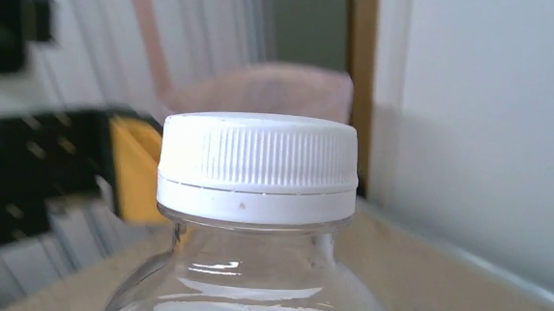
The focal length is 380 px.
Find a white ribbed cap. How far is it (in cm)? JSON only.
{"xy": [256, 168], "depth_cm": 6.5}
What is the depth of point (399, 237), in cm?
70.8
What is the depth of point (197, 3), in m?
0.740
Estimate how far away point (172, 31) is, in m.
0.737
